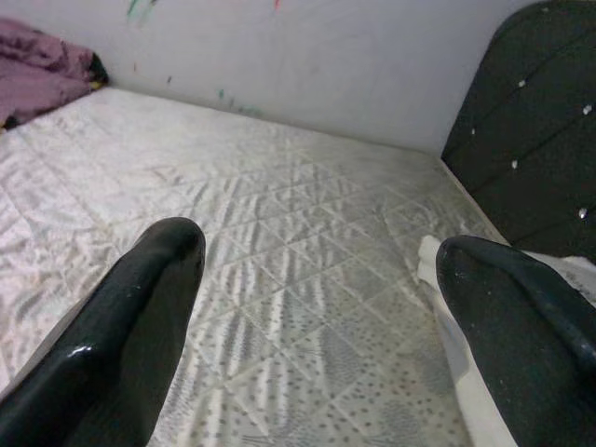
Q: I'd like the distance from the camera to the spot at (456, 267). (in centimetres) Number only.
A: 9.3
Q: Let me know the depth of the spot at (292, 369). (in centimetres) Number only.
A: 53.6
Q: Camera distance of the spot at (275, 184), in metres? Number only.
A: 0.987
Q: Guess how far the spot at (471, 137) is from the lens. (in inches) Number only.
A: 49.0
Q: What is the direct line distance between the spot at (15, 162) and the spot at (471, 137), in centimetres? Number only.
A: 127.4
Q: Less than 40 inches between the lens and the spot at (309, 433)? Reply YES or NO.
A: YES
